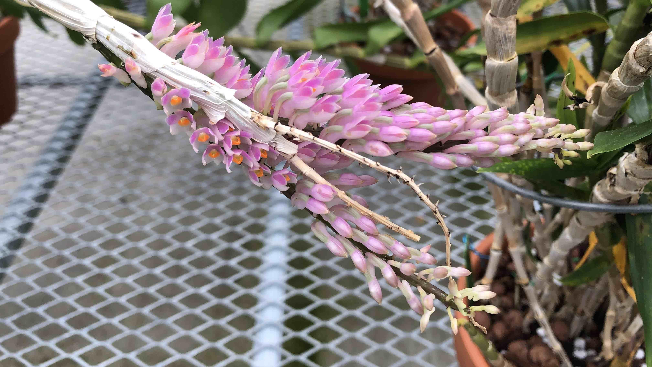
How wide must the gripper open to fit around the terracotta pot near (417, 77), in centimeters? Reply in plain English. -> Just about 11.9 centimetres.
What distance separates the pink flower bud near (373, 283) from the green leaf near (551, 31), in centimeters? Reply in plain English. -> 20.6 centimetres or so.
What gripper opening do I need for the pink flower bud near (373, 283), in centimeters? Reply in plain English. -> Around 0.5 centimetres, I'd say.
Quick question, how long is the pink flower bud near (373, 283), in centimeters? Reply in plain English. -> Probably 1.6 centimetres.
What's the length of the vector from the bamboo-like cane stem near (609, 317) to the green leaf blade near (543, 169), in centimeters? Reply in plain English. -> Somewhere around 15.2 centimetres.
